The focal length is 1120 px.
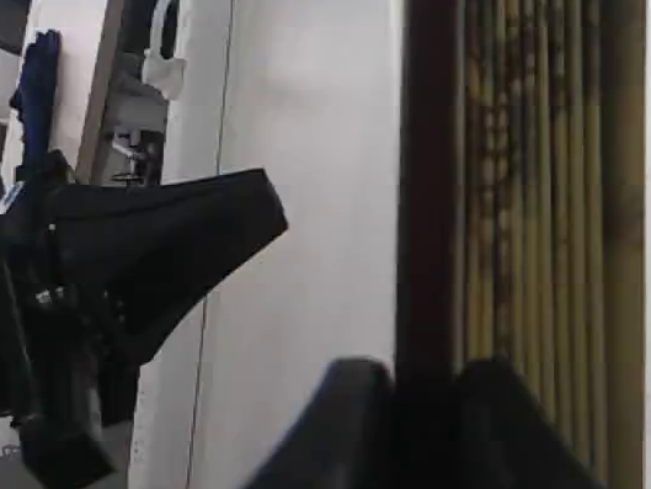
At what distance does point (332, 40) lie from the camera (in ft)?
2.130

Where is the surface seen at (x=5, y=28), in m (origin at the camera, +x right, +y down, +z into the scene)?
(-0.910, -0.618, 3.278)

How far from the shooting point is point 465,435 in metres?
0.100

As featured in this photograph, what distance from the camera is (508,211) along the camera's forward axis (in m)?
0.127

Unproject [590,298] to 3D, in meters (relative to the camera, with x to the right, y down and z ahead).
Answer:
(0.031, 0.006, 0.131)

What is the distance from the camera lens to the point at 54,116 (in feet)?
6.531

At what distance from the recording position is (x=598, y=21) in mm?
128

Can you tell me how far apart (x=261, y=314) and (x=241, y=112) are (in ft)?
0.561

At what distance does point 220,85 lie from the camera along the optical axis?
2.842ft

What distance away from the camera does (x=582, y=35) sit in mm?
127

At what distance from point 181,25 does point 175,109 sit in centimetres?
6.9

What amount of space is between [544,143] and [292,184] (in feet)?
1.872

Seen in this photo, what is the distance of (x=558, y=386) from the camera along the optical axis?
131 millimetres

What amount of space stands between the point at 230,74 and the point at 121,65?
932mm

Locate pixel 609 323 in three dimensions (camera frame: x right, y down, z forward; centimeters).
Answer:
(3.3, 0.9, 13.1)

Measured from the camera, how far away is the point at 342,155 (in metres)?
0.617

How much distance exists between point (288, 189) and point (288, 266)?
0.165 feet

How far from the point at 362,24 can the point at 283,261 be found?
163 millimetres
